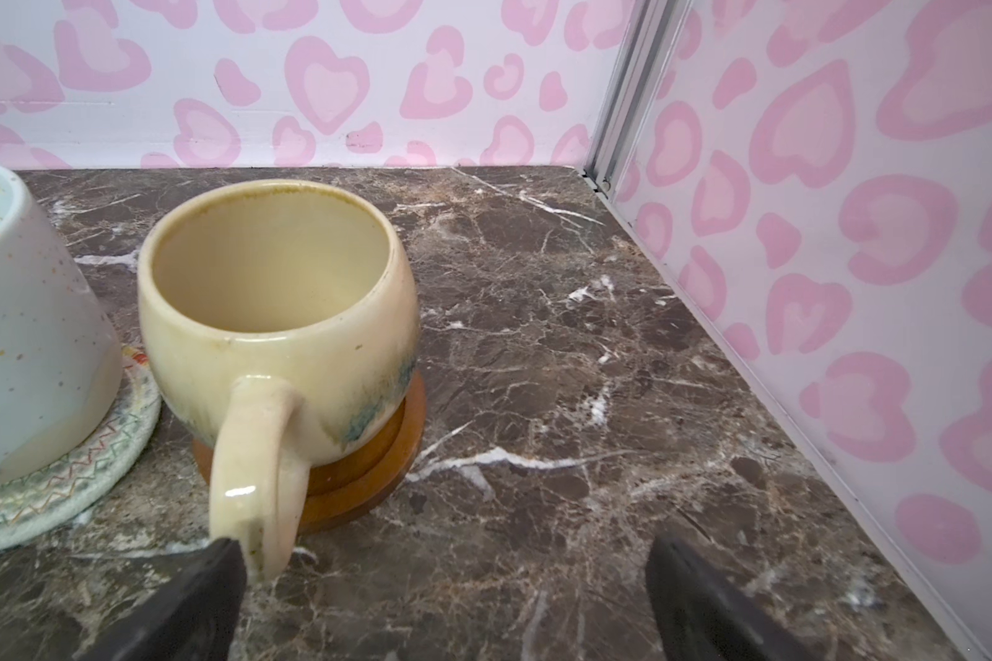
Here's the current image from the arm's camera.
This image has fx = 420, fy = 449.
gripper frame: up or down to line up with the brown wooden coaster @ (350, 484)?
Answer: down
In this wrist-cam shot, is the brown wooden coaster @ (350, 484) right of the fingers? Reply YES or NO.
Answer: NO
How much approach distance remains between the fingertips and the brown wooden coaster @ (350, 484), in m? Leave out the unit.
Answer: 0.07
